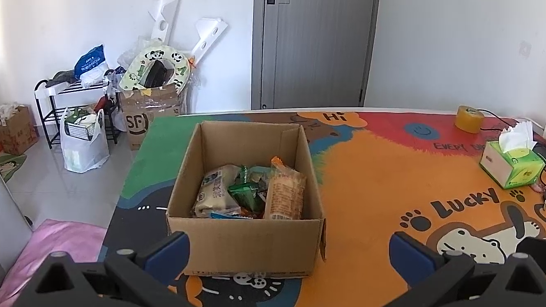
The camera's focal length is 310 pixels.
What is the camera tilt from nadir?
about 59°
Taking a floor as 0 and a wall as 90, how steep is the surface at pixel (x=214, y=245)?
about 89°
